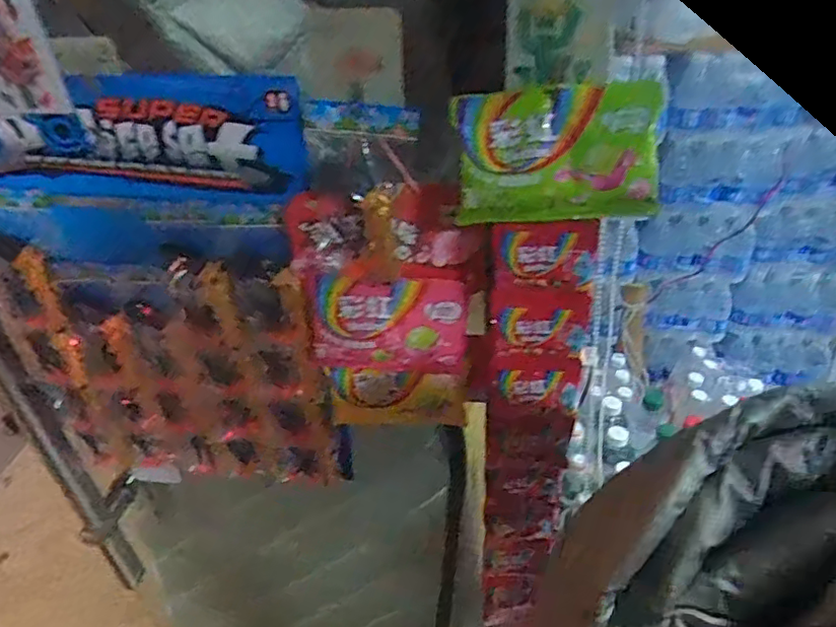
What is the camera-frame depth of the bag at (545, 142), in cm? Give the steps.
Edges: (450, 117), (666, 103)
Actual size across the view ≈ 17.9 cm
Apparent size = √((666 − 450)² + (117 − 103)²) = 216 px
Focal length ≈ 600 px
Depth = focal length × actual size ÷ apparent size = 600 × 17.9 ÷ 216 = 49.7 cm
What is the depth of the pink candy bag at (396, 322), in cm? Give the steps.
Edges: (310, 316), (468, 325)
Actual size across the view ≈ 16.1 cm
Apparent size = √((468 − 310)² + (325 − 316)²) = 158 px
Depth = focal length × actual size ÷ apparent size = 600 × 16.1 ÷ 158 = 61.1 cm
